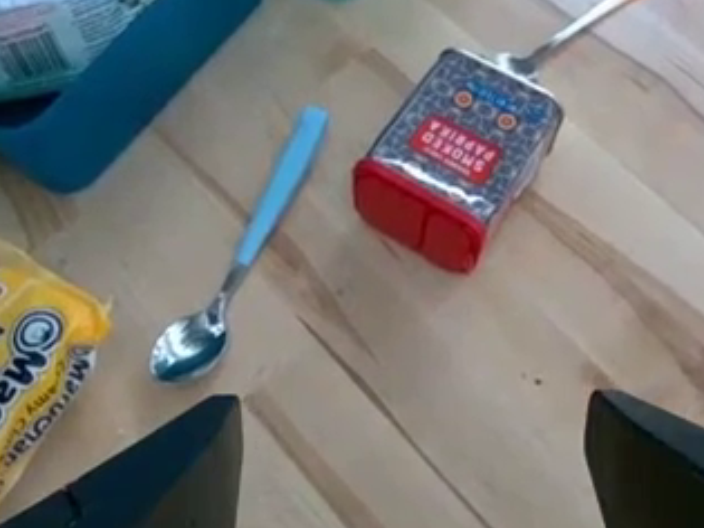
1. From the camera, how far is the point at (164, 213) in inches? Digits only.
14.5
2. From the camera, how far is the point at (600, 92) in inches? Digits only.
15.3
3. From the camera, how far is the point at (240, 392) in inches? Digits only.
12.9
